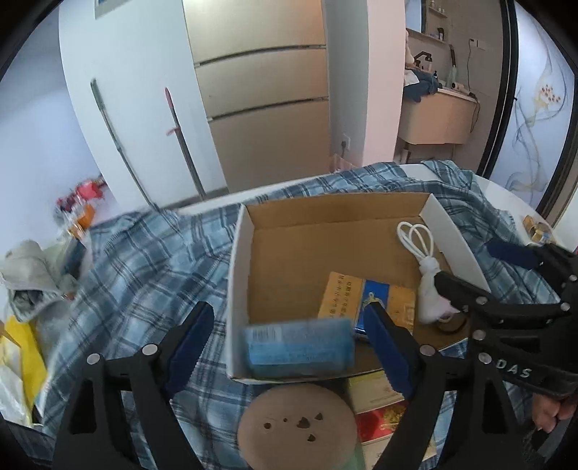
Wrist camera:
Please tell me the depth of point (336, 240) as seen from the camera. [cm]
Depth: 24.7 cm.
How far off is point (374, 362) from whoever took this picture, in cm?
Maybe 15.8 cm.
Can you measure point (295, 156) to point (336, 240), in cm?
Close to 82.5 cm.
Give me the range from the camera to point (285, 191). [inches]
That's 12.7 in.
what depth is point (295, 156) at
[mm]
Close to 969 mm.
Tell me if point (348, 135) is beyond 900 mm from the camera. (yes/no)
Yes
